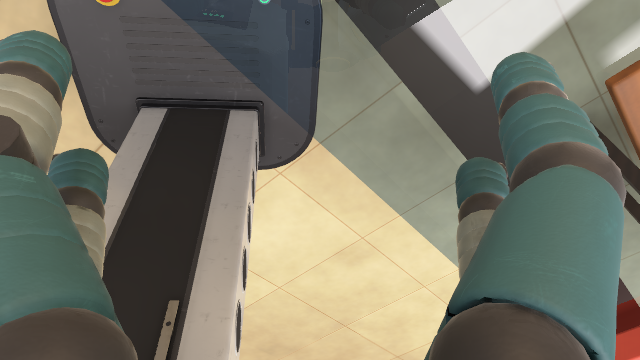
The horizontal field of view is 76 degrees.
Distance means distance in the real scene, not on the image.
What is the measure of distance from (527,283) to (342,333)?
6.169ft

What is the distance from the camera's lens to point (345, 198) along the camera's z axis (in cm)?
128.0

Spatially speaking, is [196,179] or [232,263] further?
[196,179]

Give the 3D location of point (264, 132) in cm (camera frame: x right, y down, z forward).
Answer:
(-10.9, -9.4, 80.7)

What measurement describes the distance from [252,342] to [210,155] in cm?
140.0

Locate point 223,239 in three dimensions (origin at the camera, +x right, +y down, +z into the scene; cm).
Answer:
(-12.2, 7.5, 51.7)

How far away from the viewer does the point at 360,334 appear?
5.976 feet

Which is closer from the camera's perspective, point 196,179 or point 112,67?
point 196,179

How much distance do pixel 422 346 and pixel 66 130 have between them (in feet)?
5.554

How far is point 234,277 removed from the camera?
475 millimetres

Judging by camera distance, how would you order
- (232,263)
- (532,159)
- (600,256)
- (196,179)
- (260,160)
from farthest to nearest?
(260,160) → (196,179) → (232,263) → (532,159) → (600,256)

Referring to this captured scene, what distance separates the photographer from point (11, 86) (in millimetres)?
81

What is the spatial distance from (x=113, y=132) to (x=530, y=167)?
847mm

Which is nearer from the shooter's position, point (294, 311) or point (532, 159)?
point (532, 159)

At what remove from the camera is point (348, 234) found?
4.556ft

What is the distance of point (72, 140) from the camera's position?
3.574ft

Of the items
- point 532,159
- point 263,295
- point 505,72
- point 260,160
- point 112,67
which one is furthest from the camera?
point 263,295

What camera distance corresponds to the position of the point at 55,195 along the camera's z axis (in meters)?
0.065

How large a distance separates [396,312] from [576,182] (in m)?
1.767

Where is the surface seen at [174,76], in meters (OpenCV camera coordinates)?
(-0.258, -0.184, 0.727)

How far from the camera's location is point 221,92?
0.753 m

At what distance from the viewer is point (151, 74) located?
723mm

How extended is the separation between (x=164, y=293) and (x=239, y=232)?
0.384 ft
